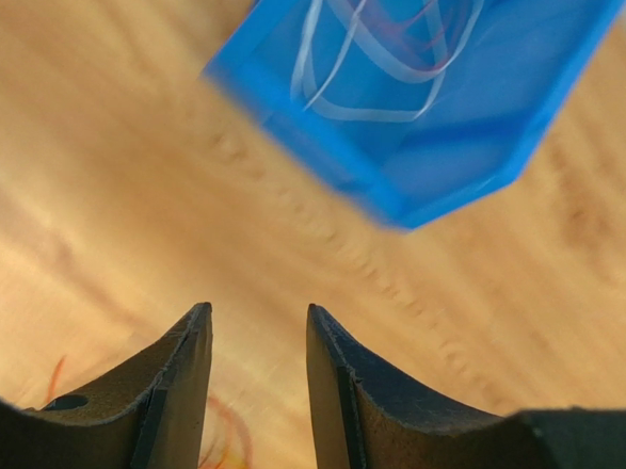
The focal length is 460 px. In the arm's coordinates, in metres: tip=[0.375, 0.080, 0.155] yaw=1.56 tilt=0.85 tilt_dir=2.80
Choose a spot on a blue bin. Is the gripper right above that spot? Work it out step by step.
Blue bin: pixel (414, 112)
Where the gripper would land: (175, 268)
Gap right in the picture ≈ 0.171 m
Gap up in the picture ≈ 0.111 m
Picture right, in the arm's axes = (cos(yaw), sin(yaw)) = (cos(1.56), sin(1.56)) = (0.011, 1.000)
Picture up, in the arm's axes = (-sin(yaw), cos(yaw)) = (-1.000, 0.011)
Move = gap right × picture right + gap up × picture up = 0.171 × (0.011, 1.000) + 0.111 × (-1.000, 0.011) = (-0.109, 0.172) m
Target = tip + move = (0.375, 0.080) + (-0.109, 0.172) = (0.266, 0.252) m
Distance to move = √((-0.109)² + 0.172²) = 0.204 m
Lined up (within 0.02 m)? 0.204 ≥ 0.02, so no
